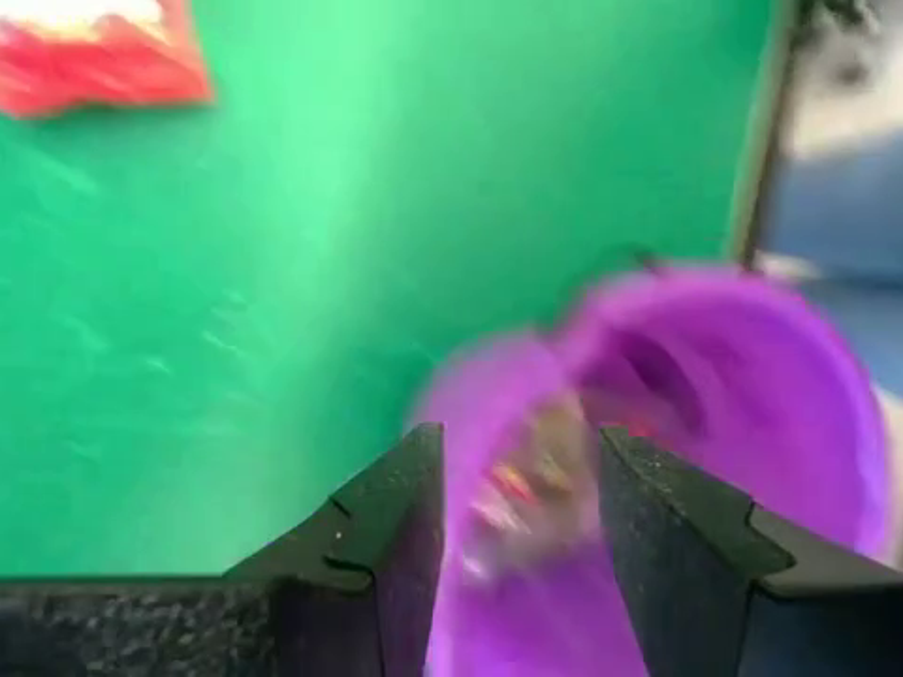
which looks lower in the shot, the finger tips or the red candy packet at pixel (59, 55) In the shot, the finger tips appear lower than the red candy packet at pixel (59, 55).
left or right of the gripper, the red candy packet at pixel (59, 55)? Left, judging by the image.
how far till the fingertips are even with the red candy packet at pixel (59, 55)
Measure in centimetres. Around 13.3 centimetres to go.
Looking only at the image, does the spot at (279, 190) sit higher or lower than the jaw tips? The spot at (279, 190) is higher in the image.
